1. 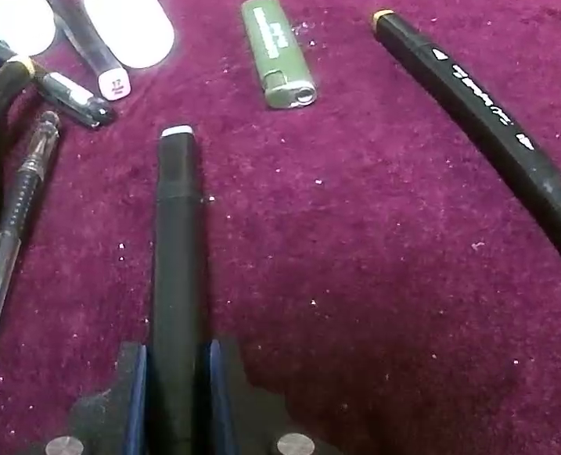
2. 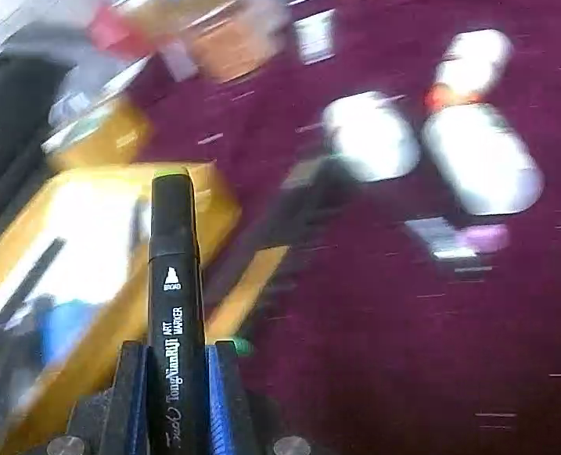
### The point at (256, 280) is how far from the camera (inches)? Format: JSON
{"value_in": 10.9}

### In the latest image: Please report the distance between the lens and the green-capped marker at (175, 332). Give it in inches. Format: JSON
{"value_in": 4.6}

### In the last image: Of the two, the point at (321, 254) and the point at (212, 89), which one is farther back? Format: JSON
{"value": "point at (212, 89)"}

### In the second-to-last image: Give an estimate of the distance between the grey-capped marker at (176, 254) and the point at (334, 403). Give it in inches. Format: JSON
{"value_in": 2.4}

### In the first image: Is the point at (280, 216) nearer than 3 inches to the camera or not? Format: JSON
{"value": false}

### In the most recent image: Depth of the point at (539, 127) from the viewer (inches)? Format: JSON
{"value_in": 10.1}

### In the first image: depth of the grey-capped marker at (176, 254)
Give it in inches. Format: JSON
{"value_in": 5.5}

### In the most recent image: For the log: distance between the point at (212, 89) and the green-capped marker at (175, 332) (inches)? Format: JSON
{"value_in": 17.5}

